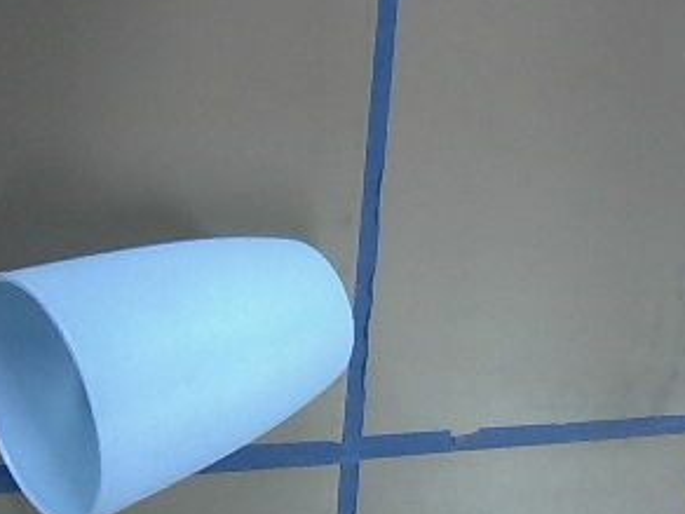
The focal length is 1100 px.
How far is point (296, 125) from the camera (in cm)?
40.7
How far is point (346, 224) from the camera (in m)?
0.426
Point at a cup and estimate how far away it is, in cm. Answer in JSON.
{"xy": [132, 364], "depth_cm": 29.5}
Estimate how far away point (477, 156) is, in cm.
46.6
